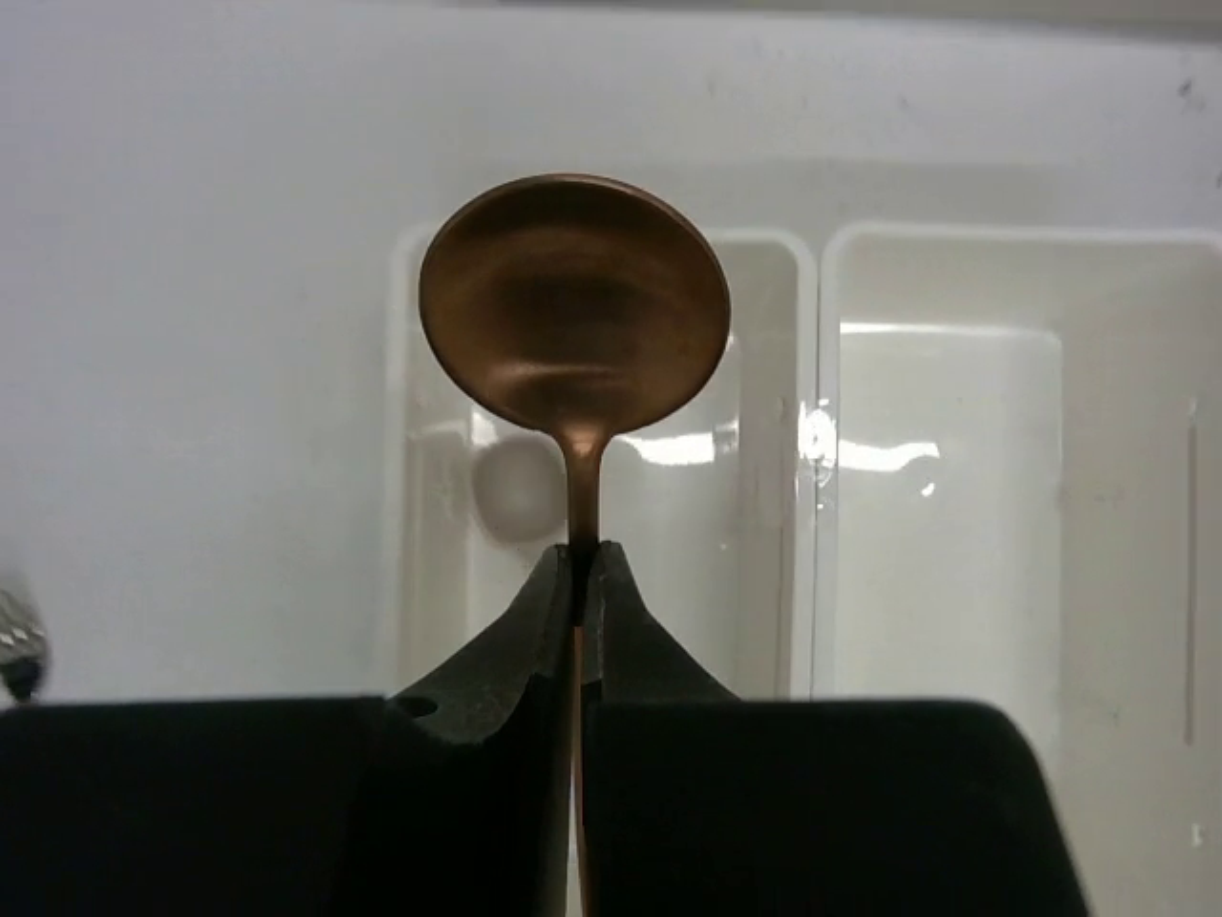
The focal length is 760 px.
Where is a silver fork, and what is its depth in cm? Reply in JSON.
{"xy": [23, 639], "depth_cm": 34.4}
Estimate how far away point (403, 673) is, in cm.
25.6
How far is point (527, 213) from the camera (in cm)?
13.4
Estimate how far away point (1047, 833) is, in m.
0.030
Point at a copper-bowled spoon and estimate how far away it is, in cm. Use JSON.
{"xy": [575, 297], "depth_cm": 13.8}
